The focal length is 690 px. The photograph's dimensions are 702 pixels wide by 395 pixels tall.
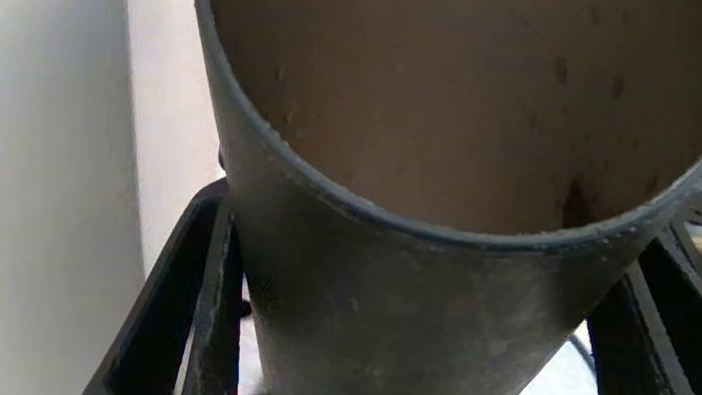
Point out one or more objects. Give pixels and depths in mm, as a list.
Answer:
- cup [406, 334]: 111 mm

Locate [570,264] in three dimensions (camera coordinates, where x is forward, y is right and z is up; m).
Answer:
(0.093, 0.030, -0.009)

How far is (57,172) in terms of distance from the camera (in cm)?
12.4

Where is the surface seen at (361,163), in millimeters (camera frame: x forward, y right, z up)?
(192, 3, 9)

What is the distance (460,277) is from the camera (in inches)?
3.67

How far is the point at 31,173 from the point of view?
120 millimetres

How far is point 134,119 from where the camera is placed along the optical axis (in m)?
0.136

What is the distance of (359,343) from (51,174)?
6.3 cm

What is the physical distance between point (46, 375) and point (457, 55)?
4.70 inches

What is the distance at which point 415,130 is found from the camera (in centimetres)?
18.5

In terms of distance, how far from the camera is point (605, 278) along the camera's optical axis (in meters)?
0.105

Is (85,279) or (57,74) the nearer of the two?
(57,74)

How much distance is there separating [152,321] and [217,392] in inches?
0.65

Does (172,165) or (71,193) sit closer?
(71,193)

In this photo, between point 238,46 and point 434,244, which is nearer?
point 434,244

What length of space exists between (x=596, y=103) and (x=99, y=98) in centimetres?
9.8

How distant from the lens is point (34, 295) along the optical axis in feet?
0.436

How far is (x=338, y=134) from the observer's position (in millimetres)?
182
